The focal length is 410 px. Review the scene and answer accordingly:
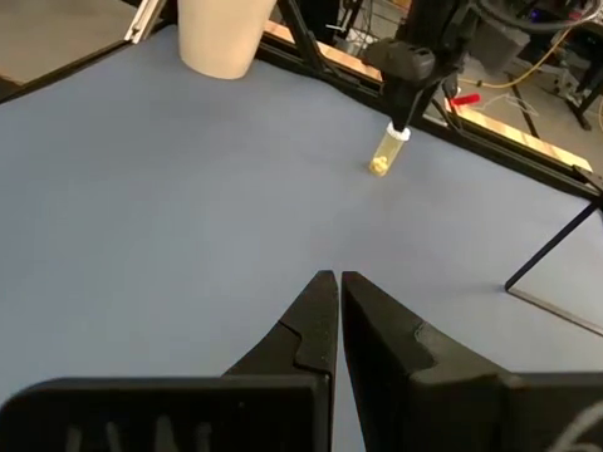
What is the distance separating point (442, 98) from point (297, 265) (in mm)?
454

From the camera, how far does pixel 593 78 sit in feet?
12.58

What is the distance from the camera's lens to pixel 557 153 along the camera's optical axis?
28.53 inches

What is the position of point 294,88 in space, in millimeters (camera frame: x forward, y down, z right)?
(601, -200, -10)

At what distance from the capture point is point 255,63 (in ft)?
2.04

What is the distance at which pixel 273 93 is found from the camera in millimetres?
567

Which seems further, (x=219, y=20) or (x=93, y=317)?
(x=219, y=20)

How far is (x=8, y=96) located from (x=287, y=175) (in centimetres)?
27.8

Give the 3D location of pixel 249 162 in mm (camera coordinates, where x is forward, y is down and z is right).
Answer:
(439, -67, -55)

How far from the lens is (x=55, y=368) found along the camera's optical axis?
9.44 inches

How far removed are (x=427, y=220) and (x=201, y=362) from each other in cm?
30.3

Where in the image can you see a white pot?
(222, 30)

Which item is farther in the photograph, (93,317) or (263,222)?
(263,222)

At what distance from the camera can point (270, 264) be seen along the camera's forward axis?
348mm

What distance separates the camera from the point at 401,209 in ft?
1.53

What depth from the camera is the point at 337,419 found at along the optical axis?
0.881 ft

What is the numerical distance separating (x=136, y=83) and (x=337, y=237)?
300 mm

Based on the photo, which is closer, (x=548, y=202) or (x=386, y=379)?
(x=386, y=379)
